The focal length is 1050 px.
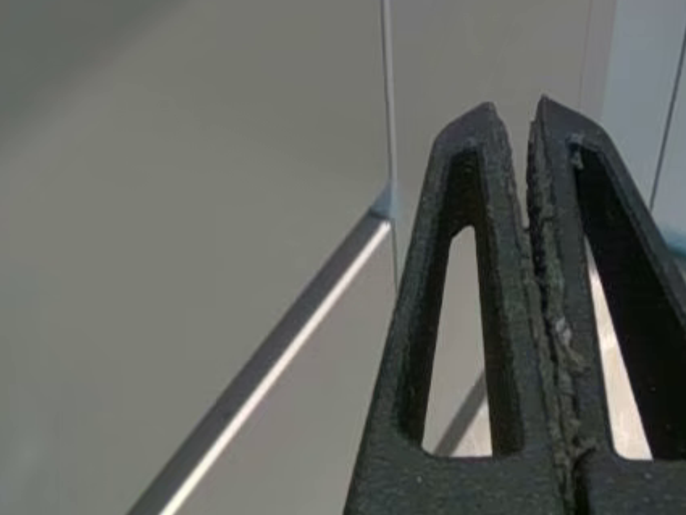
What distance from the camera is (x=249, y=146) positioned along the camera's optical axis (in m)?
0.431

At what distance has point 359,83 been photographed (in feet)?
1.632

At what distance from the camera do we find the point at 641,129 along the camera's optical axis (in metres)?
0.959

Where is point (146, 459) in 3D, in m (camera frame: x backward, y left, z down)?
(-0.458, 0.082, 0.084)

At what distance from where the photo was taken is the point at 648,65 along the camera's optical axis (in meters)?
0.899

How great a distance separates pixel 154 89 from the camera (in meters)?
0.358

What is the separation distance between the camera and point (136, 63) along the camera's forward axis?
0.344 m

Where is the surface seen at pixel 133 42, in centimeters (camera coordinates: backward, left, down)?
(-33.9, 6.7, -7.0)

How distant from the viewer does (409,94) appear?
55.7 cm

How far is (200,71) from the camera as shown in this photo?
379 mm

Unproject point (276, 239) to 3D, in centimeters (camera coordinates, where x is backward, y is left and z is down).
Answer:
(-48.5, 3.0, -0.9)

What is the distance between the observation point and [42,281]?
13.76 inches
